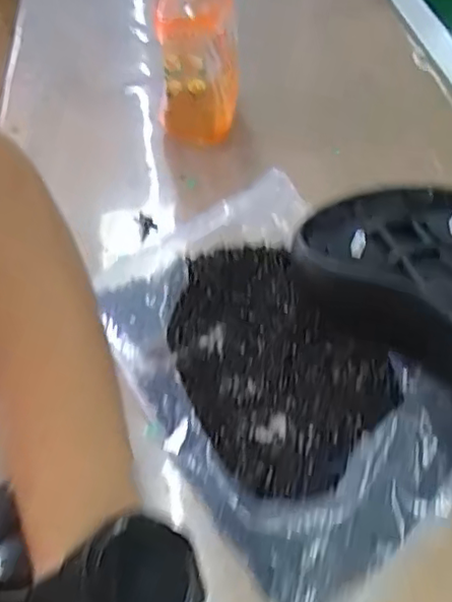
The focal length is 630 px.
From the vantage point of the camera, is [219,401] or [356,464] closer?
[356,464]

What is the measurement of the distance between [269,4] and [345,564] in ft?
3.445

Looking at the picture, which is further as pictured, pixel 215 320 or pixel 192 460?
pixel 215 320

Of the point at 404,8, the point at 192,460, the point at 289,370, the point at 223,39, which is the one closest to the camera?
the point at 192,460

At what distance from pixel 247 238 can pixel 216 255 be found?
0.098 ft

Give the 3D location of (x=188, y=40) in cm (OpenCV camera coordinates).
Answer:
(-3.3, -23.1, 53.8)

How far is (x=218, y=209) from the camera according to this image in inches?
20.06

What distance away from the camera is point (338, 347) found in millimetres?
477

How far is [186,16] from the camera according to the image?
53.2cm

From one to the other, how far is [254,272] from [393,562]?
0.233m

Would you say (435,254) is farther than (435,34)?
No

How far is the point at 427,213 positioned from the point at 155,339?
23.8cm

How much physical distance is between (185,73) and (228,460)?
1.106 ft

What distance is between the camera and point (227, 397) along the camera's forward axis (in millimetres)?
456

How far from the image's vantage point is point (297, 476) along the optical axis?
41.4 centimetres

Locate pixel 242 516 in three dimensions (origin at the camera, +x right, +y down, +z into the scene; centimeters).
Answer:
(0.9, 12.7, 39.1)

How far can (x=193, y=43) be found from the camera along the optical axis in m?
0.539

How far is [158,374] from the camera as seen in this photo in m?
0.461

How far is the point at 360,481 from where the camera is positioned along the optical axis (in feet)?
1.292

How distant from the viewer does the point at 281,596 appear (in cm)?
37.3

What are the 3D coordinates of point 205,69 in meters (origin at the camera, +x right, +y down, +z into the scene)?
(-0.018, -0.212, 0.560)

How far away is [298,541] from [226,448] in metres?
0.076

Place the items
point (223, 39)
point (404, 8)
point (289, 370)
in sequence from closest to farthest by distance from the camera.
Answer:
point (289, 370) < point (223, 39) < point (404, 8)
